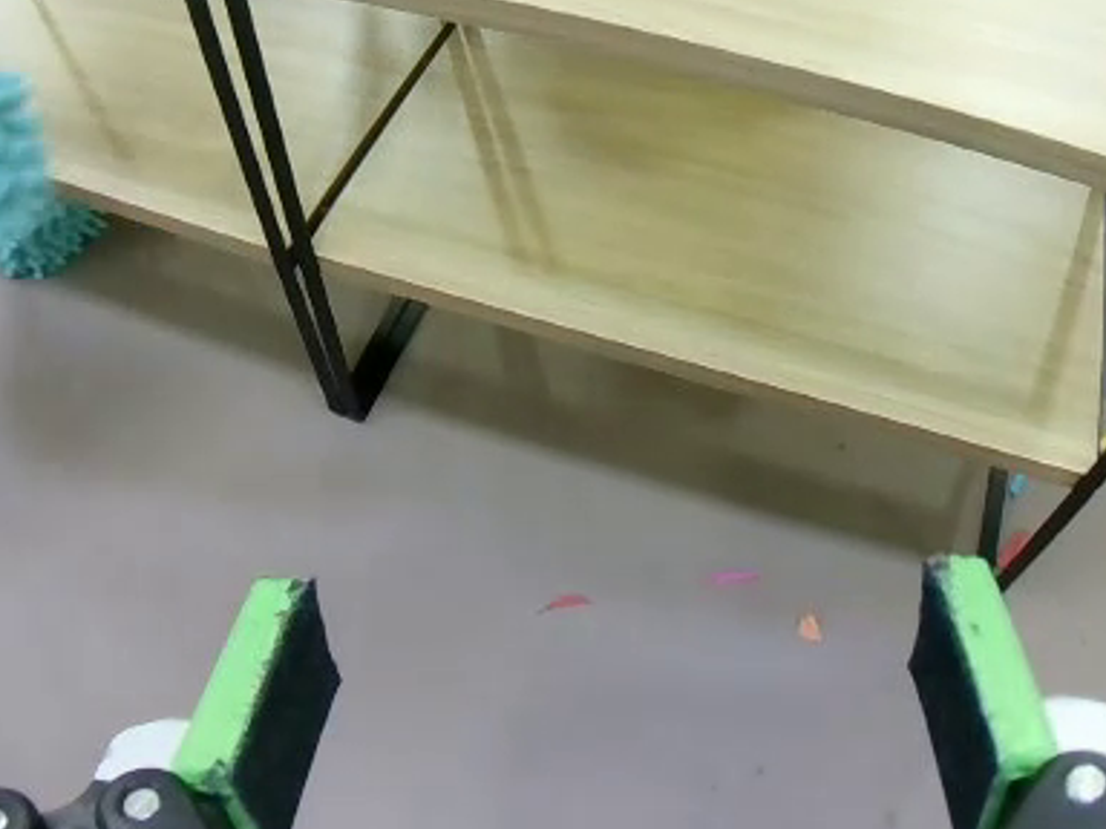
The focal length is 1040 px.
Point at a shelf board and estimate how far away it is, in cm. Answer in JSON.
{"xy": [733, 237], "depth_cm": 52.1}
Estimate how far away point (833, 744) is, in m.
0.522
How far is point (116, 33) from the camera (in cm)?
61.8
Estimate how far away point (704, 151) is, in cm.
55.6
